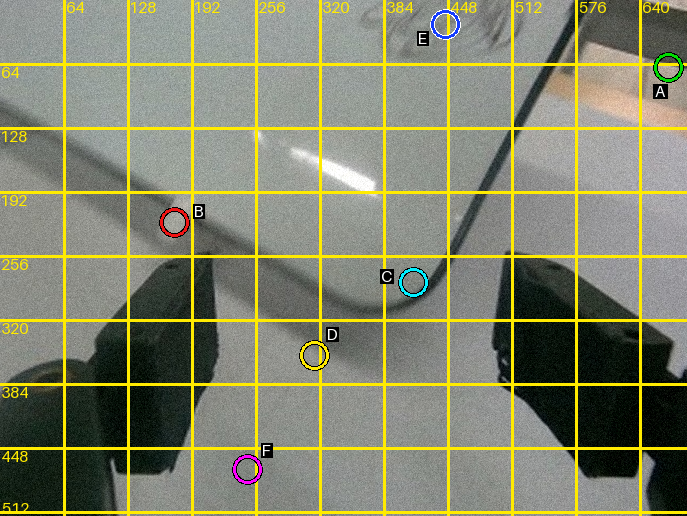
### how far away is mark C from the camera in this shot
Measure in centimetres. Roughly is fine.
18 cm

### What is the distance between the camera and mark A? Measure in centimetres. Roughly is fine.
176 cm

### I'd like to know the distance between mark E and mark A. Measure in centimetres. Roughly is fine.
202 cm

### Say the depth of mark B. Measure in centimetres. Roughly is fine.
21 cm

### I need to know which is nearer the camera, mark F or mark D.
mark F

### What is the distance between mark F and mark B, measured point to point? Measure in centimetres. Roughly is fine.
11 cm

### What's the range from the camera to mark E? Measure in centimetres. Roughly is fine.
19 cm

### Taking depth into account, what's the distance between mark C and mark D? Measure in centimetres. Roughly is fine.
6 cm

